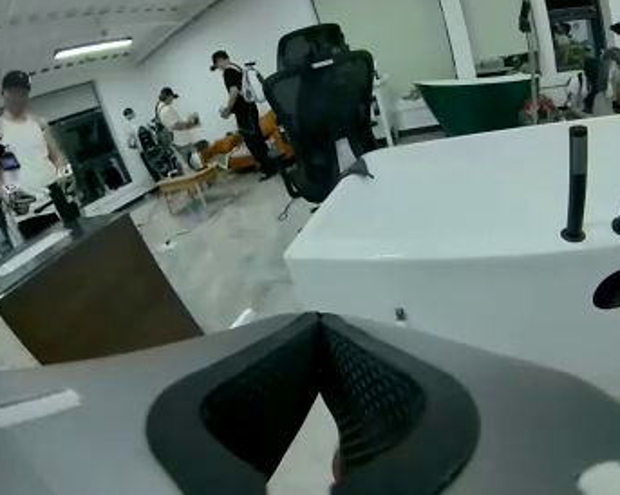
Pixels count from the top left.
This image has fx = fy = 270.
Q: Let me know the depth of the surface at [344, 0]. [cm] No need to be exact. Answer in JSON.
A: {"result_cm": 235}
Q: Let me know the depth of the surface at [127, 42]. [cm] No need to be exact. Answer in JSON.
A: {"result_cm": 267}
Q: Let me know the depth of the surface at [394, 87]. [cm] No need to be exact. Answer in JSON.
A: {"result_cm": 282}
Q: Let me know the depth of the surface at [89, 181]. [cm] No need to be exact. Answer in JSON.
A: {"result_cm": 404}
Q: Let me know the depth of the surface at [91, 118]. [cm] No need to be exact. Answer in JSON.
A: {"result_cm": 375}
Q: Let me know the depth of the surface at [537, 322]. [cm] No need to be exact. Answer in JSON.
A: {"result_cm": 44}
